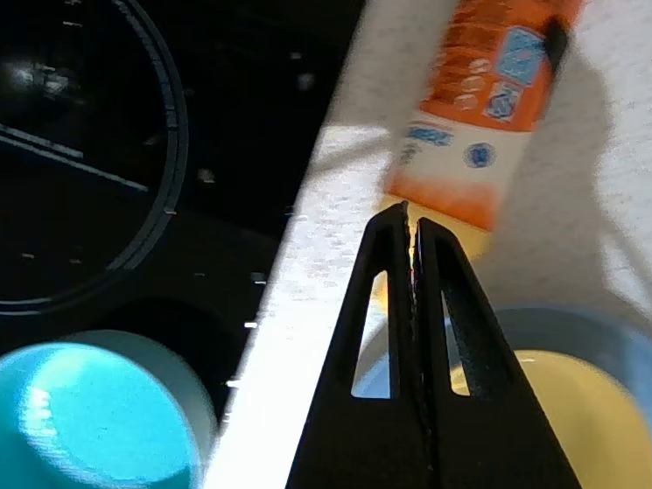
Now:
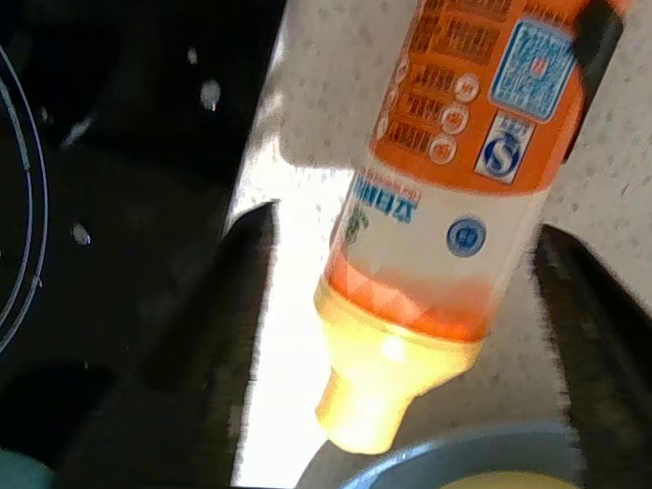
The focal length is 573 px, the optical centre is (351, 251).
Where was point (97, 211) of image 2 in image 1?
[217, 160]
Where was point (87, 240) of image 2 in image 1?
[211, 179]
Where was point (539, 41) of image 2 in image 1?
[523, 39]
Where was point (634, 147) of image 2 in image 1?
[583, 124]
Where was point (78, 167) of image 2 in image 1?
[207, 129]
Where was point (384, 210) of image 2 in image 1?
[429, 140]
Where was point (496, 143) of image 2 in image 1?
[501, 97]
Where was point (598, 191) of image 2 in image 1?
[561, 152]
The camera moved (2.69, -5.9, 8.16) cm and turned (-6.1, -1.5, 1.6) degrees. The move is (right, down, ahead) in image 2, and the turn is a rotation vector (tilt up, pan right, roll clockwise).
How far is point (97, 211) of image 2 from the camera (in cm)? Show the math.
Match in image 1: (217, 160)
Lens distortion: small
Without the rotation = (217, 160) rotated by (6.1, 1.5, -1.6) degrees = (227, 101)
Disparity in x = 227 - 97 = 130 px
Pixels from centre = 227 - 351 = -124 px
Depth = (focal length · move right - pixels from centre · move ahead) / disparity = (573 · 2.69 - (-124) · 8.16) / 130 = (1541.37 - (-1011.84)) / 130 = 2553.21 / 130 = 19.6 cm
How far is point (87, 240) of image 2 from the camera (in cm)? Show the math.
Match in image 1: (211, 179)
Lens distortion: small
Without the rotation = (211, 179) rotated by (6.1, 1.5, -1.6) degrees = (221, 120)
Disparity in x = 221 - 87 = 134 px
Pixels from centre = 221 - 351 = -130 px
Depth = (focal length · move right - pixels from centre · move ahead) / disparity = (573 · 2.69 - (-130) · 8.16) / 134 = (1541.37 - (-1060.8)) / 134 = 2602.17 / 134 = 19.4 cm
